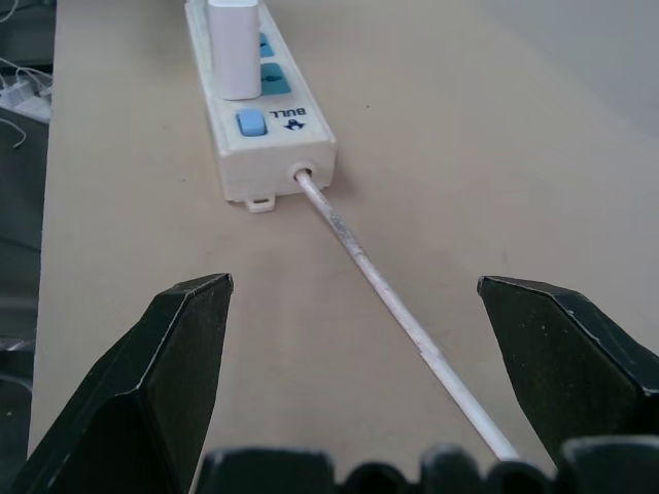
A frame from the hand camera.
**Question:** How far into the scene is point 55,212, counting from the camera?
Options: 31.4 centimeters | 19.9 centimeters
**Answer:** 19.9 centimeters

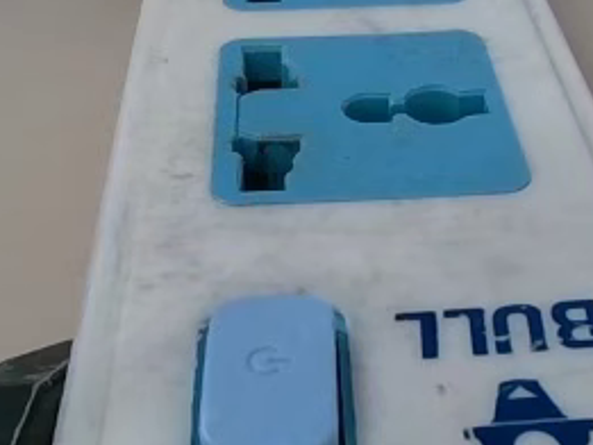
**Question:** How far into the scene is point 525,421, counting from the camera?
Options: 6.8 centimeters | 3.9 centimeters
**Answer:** 6.8 centimeters

